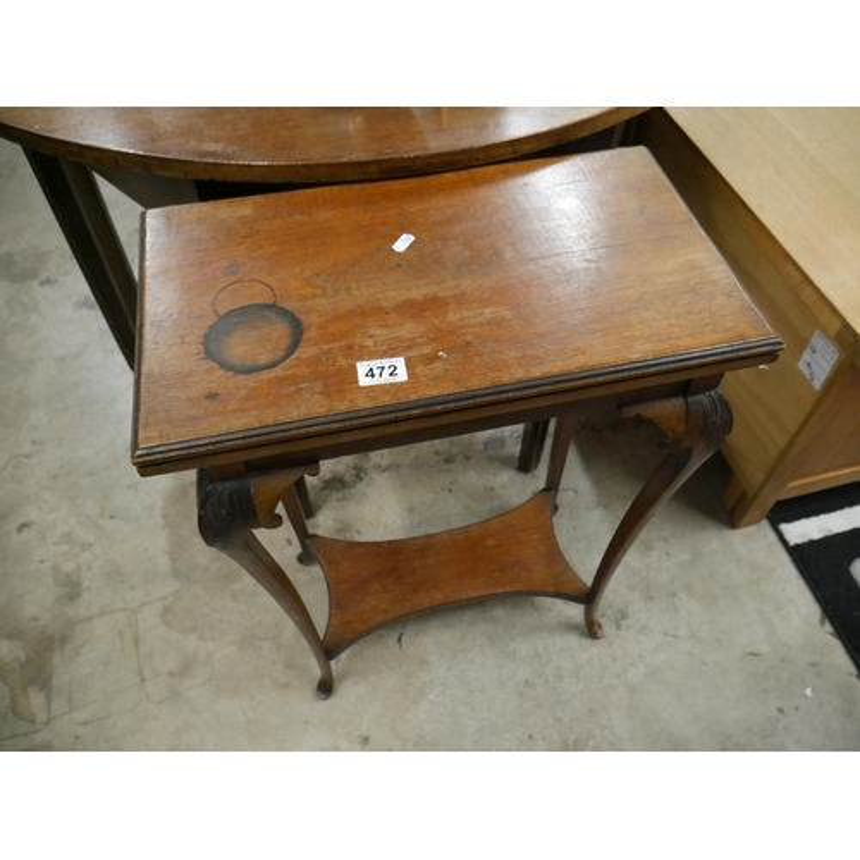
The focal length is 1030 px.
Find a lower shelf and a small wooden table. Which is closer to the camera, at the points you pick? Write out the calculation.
Lower shelf: at (444, 571), depth ≈ 142.0 cm
Small wooden table: at (427, 360), depth ≈ 96.4 cm
Depths: 96.4 < 142.0
Closer to the camera: small wooden table
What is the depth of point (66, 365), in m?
1.81
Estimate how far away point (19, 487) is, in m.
1.63
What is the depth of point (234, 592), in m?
1.51
